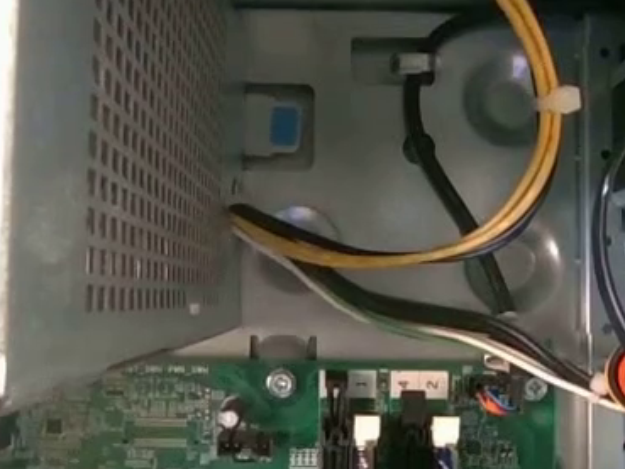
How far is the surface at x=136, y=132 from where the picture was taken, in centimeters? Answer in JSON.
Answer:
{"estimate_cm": 9.1}
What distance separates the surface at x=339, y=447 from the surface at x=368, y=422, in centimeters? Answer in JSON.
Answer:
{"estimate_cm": 1.8}
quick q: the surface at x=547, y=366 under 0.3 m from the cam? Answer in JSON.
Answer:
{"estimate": true}
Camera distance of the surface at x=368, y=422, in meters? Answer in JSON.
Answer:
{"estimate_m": 0.169}
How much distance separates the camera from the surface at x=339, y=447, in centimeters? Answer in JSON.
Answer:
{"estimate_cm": 18.3}
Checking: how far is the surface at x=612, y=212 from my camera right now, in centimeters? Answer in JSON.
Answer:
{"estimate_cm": 20.1}
